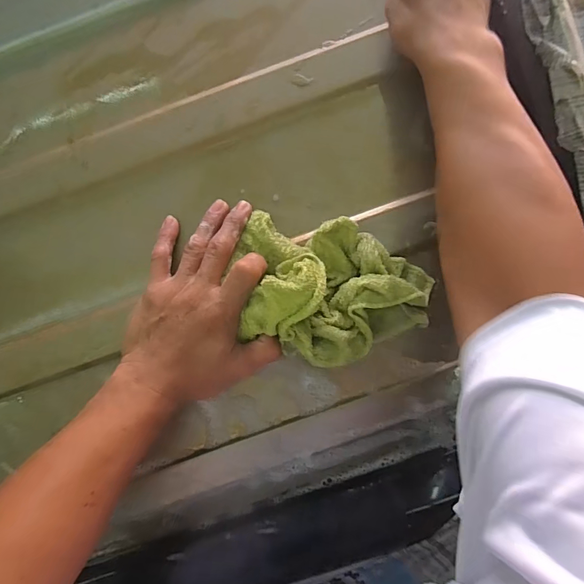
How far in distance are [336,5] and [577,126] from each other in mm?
240

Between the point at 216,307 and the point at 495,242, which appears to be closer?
the point at 495,242

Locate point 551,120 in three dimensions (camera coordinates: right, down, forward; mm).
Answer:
(230, -152, 359)

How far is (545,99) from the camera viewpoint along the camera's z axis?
35.8 cm

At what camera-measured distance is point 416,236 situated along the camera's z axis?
0.36m

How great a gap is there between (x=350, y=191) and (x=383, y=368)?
16.2 centimetres

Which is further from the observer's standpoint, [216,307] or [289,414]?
[289,414]

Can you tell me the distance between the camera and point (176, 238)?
368 millimetres

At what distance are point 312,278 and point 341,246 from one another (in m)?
0.06

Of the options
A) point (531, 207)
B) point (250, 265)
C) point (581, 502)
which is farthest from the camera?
point (250, 265)

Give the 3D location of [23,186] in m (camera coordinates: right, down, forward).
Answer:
(-0.238, -0.094, 0.359)

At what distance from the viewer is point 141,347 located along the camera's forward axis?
1.104 feet

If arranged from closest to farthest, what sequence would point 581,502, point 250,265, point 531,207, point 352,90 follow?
point 581,502 < point 531,207 < point 250,265 < point 352,90

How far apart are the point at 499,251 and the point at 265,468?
0.884 ft

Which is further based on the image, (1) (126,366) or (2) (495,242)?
(1) (126,366)

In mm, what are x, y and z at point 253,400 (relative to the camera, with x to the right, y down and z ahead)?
(-35, 98, 366)

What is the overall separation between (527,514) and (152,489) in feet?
1.05

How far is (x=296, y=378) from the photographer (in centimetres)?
36.1

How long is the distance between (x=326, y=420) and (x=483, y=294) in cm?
17.6

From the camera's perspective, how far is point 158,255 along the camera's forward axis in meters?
0.35

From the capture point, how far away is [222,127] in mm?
373

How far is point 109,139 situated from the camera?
0.37 meters

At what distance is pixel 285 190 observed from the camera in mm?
370
